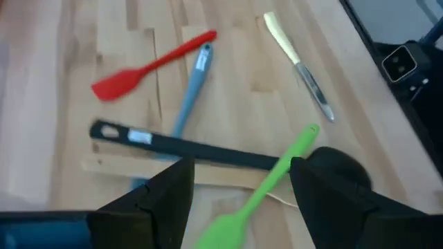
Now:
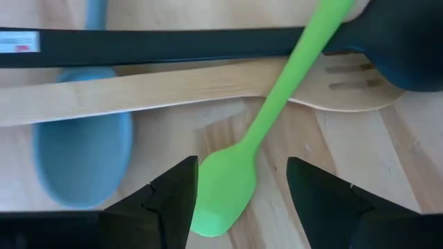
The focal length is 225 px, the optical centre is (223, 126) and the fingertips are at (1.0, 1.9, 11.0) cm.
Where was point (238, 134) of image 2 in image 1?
[237, 207]
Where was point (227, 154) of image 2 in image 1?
[228, 217]
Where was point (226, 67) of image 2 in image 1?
[236, 170]
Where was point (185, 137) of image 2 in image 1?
[207, 203]
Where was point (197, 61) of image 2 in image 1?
[222, 163]
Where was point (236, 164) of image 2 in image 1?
[233, 224]
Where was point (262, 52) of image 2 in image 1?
[256, 166]
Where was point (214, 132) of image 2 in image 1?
[224, 204]
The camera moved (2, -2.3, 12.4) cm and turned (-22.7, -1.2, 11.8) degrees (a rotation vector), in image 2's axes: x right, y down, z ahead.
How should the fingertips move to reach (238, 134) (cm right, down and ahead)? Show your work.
Match in image 1: (237, 207)
Lens distortion: small
Without the rotation = (237, 207) rotated by (22.7, 1.2, -11.8) degrees = (247, 111)
Parallax in y = 111 - 134 = -23 px
Pixels from centre = 111 - 126 = -15 px
Depth = (focal length * move down - pixels from centre * move ahead) / parallax = (225 * (-2.3) - (-15) * 12.4) / (-23) = (-517.5 - (-186)) / (-23) = -331.5 / (-23) = 14.4 cm
Right of the camera = (x - centre x) * depth / focal length = (238 - 223) * 14.4 / 225 = 1.0 cm
Down from the camera = (y - centre y) * depth / focal length = (134 - 126) * 14.4 / 225 = 0.5 cm
From the fingertips = (right, down, depth) - fingertips = (1.0, 0.5, 14.4) - (1.0, 1.9, 11.0) = (0.0, -1.4, 3.4) cm
Would closing now pinch that exact spot? no
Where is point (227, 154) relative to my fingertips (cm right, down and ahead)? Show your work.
Match in image 1: (228, 217)
Lens distortion: small
Without the rotation = (228, 217) rotated by (22.7, 1.2, -11.8) degrees = (241, 121)
Parallax in y = 121 - 154 = -33 px
Pixels from centre = 121 - 126 = -5 px
Depth = (focal length * move down - pixels from centre * move ahead) / parallax = (225 * (-2.3) - (-5) * 12.4) / (-33) = (-517.5 - (-62)) / (-33) = -455.5 / (-33) = 13.8 cm
Right of the camera = (x - centre x) * depth / focal length = (227 - 223) * 13.8 / 225 = 0.2 cm
Down from the camera = (y - centre y) * depth / focal length = (154 - 126) * 13.8 / 225 = 1.7 cm
From the fingertips = (right, down, depth) - fingertips = (0.2, 1.7, 13.8) - (1.0, 1.9, 11.0) = (-0.8, -0.2, 2.8) cm
Would closing now pinch that exact spot? no
